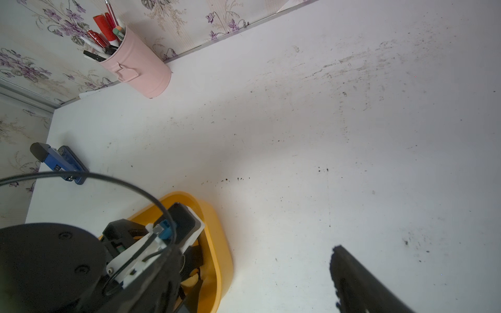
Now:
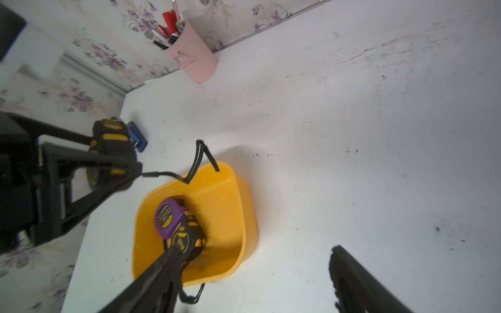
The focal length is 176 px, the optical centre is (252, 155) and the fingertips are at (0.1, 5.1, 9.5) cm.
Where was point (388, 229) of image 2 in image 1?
[364, 248]
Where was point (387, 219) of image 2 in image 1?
[363, 238]
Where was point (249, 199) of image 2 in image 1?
[221, 233]
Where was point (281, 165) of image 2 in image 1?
[254, 189]
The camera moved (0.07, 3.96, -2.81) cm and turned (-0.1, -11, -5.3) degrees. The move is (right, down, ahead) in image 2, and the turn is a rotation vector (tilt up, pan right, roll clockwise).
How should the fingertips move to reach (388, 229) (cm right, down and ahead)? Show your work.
In image 1: (364, 248)
Lens distortion: small
Without the rotation = (364, 248) rotated by (0.1, 11, 5.3) degrees = (407, 275)
Disparity in y = 275 - 229 = 46 px
Pixels from centre = 275 - 155 = 120 px
Depth = (focal length * move down - pixels from centre * move ahead) / disparity = (176 * 3.96 - 120 * (-2.81)) / 46 = (696.96 - (-337.2)) / 46 = 1034.16 / 46 = 22.5 cm
Right of the camera: about 17.5 cm
Down from the camera: about 8.8 cm
Offset = (right, down, depth) - fingertips = (17.5, 8.8, 22.5) - (0.1, 5.1, 9.5) = (17.4, 3.7, 13.0) cm
Would closing now pinch that exact spot? no
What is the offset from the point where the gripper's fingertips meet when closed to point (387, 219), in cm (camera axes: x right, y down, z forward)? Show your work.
In image 1: (363, 238)
Lens distortion: small
Without the rotation = (363, 238) rotated by (0.1, 11, 5.3) degrees = (407, 264)
Disparity in y = 264 - 219 = 45 px
Pixels from centre = 264 - 155 = 109 px
Depth = (focal length * move down - pixels from centre * move ahead) / disparity = (176 * 3.96 - 109 * (-2.81)) / 45 = (696.96 - (-306.29)) / 45 = 1003.25 / 45 = 22.3 cm
Right of the camera: about 17.3 cm
Down from the camera: about 7.5 cm
Offset = (right, down, depth) - fingertips = (17.3, 7.5, 22.3) - (0.1, 5.1, 9.5) = (17.2, 2.4, 12.8) cm
Would closing now pinch that exact spot? no
